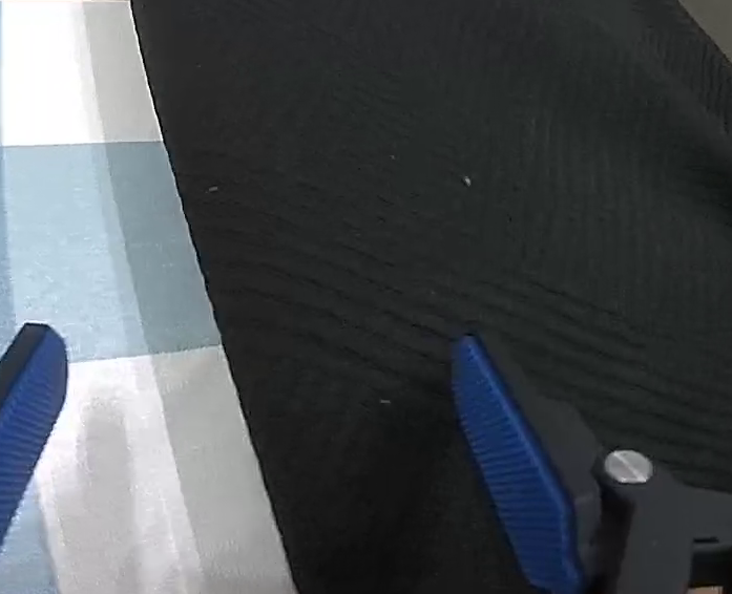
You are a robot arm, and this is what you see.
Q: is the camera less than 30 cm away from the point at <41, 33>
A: yes
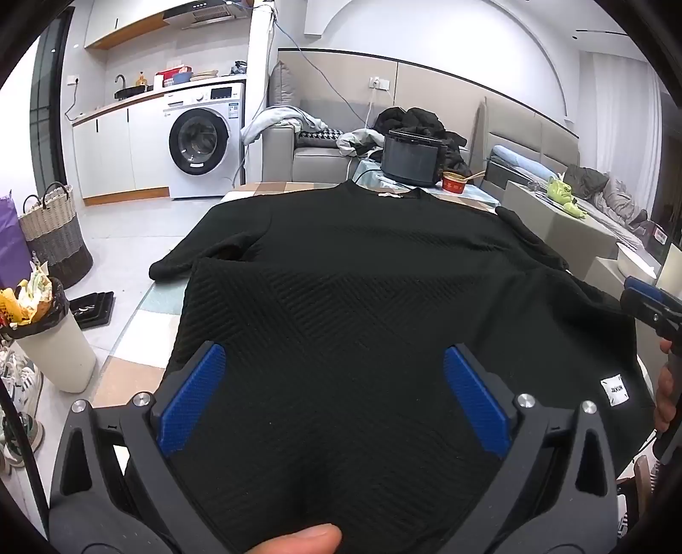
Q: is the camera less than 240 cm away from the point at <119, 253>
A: yes
